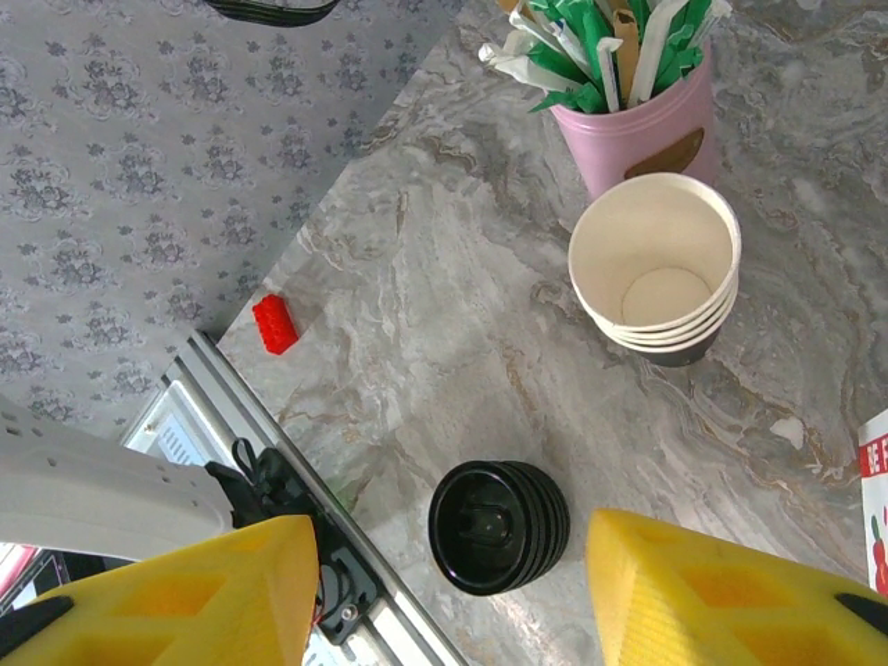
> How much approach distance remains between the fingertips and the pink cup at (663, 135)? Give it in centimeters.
Approximately 29.6 centimeters.
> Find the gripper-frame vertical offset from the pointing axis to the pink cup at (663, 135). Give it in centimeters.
4.0 centimeters up.
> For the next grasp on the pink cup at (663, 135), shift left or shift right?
Right.
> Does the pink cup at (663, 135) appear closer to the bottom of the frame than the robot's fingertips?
No.
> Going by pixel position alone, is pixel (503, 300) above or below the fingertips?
Above.
